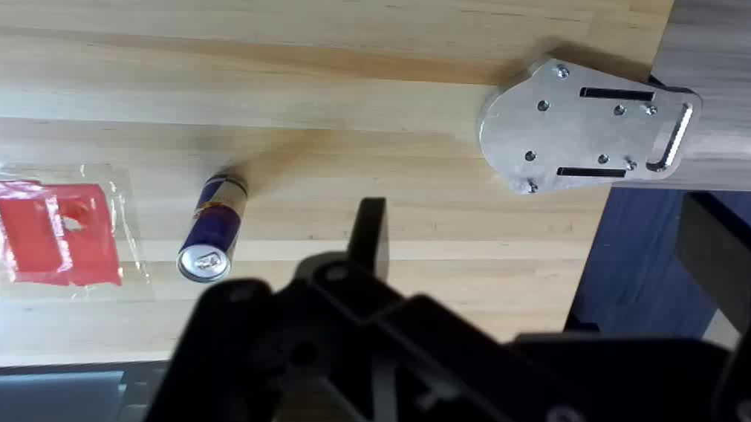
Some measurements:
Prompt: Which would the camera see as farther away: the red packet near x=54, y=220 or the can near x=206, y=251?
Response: That's the red packet.

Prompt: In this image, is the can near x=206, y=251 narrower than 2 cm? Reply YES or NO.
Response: NO

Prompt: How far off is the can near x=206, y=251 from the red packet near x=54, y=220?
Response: Looks like 239 mm.

